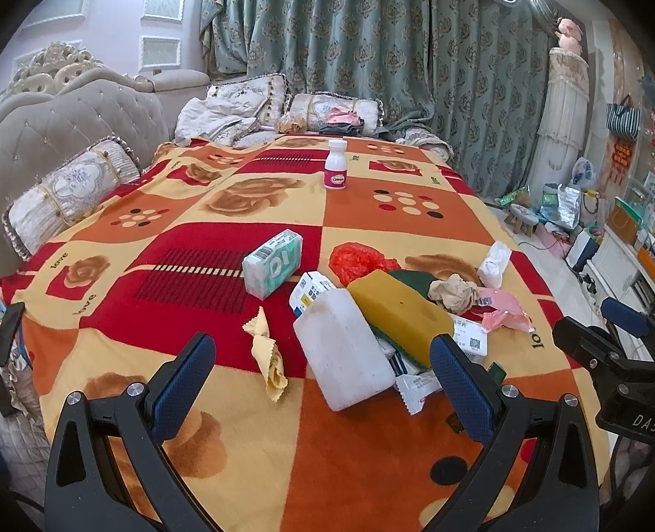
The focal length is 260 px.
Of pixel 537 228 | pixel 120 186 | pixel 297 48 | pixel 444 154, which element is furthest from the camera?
pixel 537 228

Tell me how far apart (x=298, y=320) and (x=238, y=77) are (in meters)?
2.22

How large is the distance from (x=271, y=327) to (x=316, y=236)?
0.18 m

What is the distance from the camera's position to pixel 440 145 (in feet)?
3.90

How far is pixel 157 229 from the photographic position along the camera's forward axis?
0.46 meters

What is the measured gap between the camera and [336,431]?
17.4cm

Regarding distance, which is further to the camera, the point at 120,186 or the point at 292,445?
the point at 120,186

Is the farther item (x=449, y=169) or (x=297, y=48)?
(x=297, y=48)

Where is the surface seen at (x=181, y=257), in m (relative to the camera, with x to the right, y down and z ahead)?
(-0.210, -0.013, 0.328)

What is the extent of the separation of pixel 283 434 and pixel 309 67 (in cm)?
205.9

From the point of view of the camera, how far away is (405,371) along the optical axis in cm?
18.8

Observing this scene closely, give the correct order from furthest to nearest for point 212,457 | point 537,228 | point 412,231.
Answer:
point 537,228 > point 412,231 > point 212,457

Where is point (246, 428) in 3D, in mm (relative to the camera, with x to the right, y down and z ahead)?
(-64, 129, 168)

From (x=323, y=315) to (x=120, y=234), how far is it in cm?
54.2

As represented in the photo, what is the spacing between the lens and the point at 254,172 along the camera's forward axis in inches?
23.94

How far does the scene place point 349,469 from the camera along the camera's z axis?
148mm

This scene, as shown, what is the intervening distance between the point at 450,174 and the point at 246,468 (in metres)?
0.87

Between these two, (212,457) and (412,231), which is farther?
(412,231)

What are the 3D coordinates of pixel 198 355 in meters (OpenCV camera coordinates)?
(-0.052, 0.037, 0.091)

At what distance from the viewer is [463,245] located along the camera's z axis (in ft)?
1.31

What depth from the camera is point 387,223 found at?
0.43 m

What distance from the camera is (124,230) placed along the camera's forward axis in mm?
455

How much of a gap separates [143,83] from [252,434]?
1.78 meters
